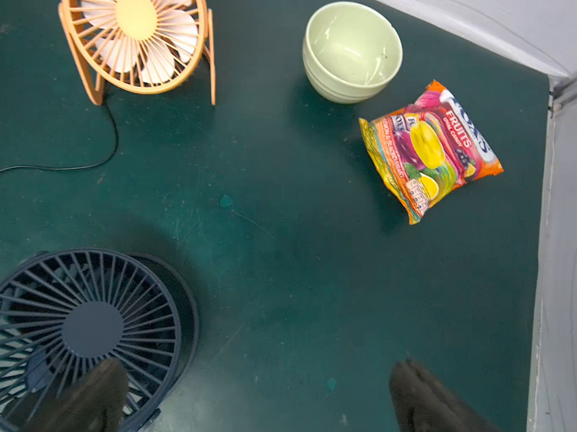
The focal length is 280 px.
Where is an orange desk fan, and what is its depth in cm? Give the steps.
Location: (137, 24)
Edges: (67, 39), (213, 38)
Size in pixels = sqrt((213 - 67)^2 + (39 - 38)^2) = 146 px
Physical size ≈ 14.3 cm
Depth = focal length * physical size / size in pixels = 280 * 14.3 / 146 = 27.4 cm
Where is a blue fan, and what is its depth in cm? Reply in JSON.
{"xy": [84, 305], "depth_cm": 20.0}
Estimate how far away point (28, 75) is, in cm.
35.0
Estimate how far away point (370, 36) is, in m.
0.363
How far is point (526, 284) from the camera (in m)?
0.345
